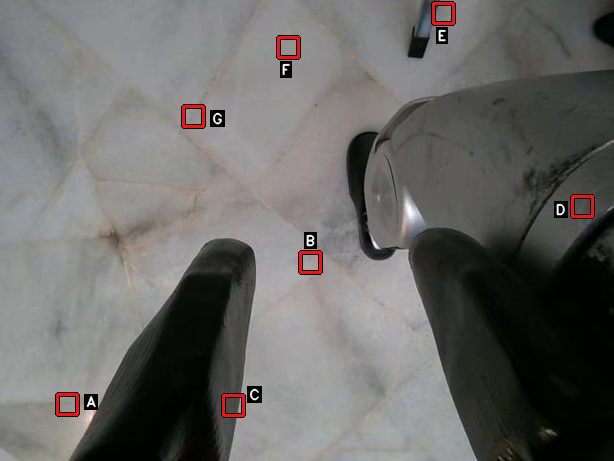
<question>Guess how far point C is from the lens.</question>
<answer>72 mm</answer>
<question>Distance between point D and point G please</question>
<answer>579 mm</answer>
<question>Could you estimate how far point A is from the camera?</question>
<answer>723 mm</answer>
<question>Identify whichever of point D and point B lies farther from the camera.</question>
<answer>point B</answer>
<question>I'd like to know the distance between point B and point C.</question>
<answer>557 mm</answer>
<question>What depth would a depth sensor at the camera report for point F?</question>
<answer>556 mm</answer>
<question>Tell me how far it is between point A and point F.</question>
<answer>750 mm</answer>
